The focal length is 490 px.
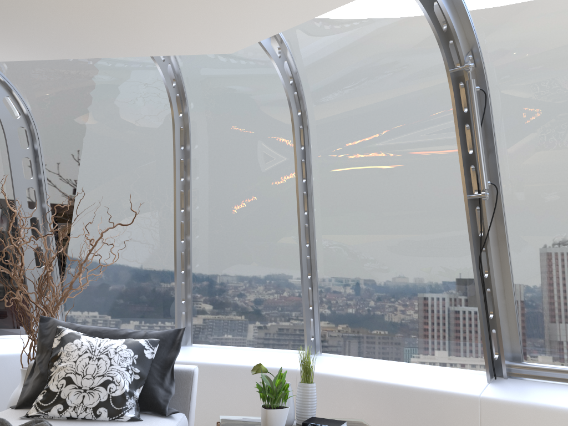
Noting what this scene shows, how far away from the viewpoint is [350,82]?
13.4 ft

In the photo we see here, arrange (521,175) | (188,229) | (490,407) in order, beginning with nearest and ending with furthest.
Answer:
(490,407) → (521,175) → (188,229)

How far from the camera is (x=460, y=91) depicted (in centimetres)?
358

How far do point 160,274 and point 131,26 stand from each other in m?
2.50

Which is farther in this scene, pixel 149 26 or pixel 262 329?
pixel 262 329

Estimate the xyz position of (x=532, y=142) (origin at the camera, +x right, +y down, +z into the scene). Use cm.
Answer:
(170, -48, 336)

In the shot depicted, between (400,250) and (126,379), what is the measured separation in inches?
91.4

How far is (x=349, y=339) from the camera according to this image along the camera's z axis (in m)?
4.49

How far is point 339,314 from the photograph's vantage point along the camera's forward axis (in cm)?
453

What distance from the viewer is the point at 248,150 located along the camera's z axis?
4658mm

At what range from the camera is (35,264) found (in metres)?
4.91

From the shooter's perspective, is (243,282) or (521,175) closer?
(521,175)

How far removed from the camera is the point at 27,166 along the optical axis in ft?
16.1

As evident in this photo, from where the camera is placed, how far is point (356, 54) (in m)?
3.88

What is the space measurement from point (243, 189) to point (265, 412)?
2.39m

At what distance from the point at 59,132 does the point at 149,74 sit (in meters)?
1.21

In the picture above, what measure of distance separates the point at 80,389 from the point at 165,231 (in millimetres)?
2218

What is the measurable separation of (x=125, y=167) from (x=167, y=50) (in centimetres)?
168

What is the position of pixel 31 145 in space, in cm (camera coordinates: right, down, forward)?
(-253, -68, 493)

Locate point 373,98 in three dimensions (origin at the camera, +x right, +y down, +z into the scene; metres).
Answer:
(0.73, -0.94, 4.04)

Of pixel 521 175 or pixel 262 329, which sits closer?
pixel 521 175

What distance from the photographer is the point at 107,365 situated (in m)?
2.91

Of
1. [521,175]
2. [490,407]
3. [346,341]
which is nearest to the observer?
[490,407]
